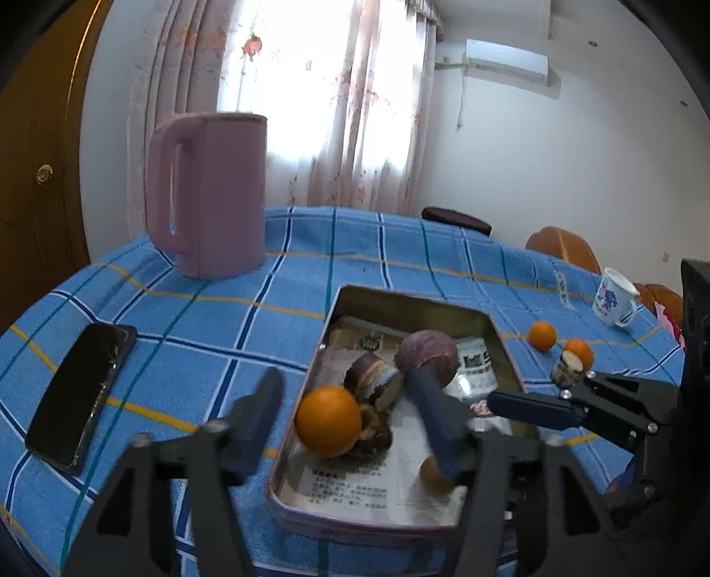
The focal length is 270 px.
(1) Are the camera and the pink jug at (209, 195) separated by more than 0.6 m? Reply YES or NO.
Solution: NO
(2) Are the camera and the round purple fruit at (426, 355) separated by more than 0.1 m? Reply YES or NO.
Solution: YES
(3) Are the camera and the orange at (329, 420) separated by more than 0.2 m? Reply YES or NO.
Solution: NO
(4) Are the camera and point (397, 438) separated by more than 0.1 m? Reply YES or NO.
Solution: YES
(5) Are the camera and point (395, 473) separated by more than 0.22 m? Reply YES or NO.
Solution: NO
(6) Are the camera and point (380, 159) separated by more than 1 m? Reply YES or NO.
Solution: YES
(7) Distance of point (285, 167) from the lens, in m? A rough figure will do. Digits only.
Solution: 1.11
